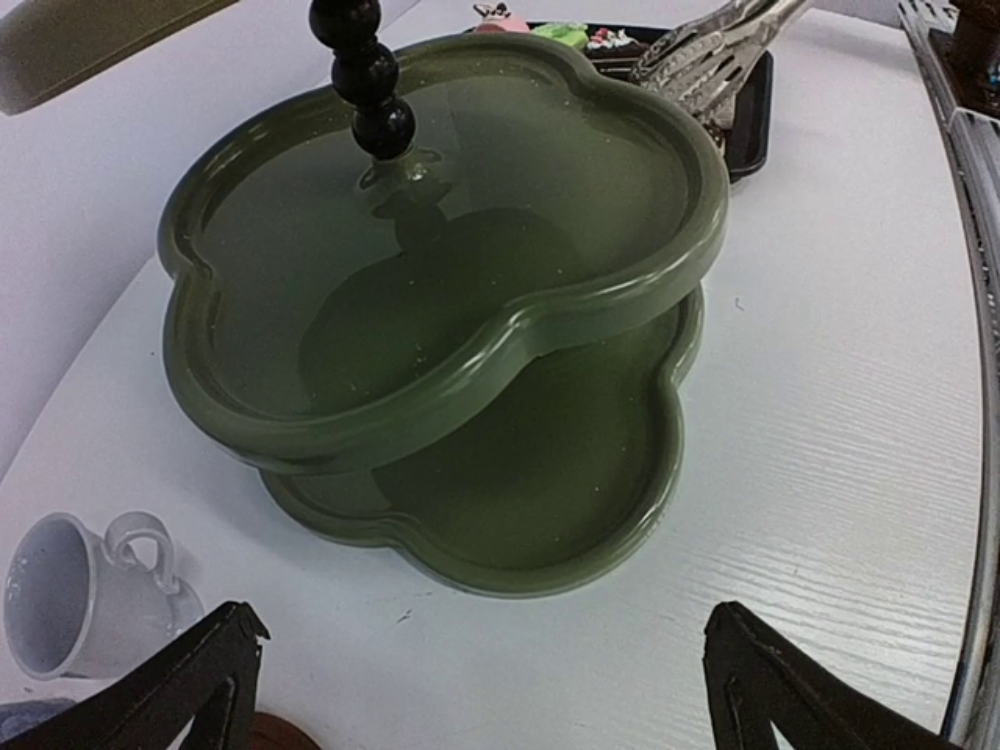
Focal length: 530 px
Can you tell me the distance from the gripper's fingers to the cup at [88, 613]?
7.8 inches.
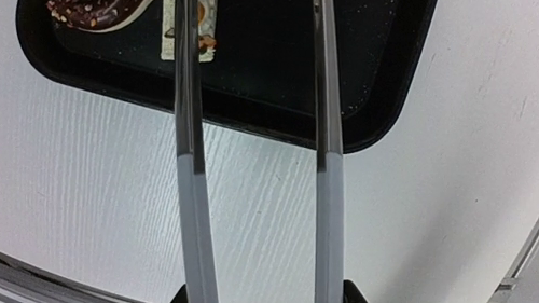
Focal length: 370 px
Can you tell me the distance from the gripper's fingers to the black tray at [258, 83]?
6.0 inches.
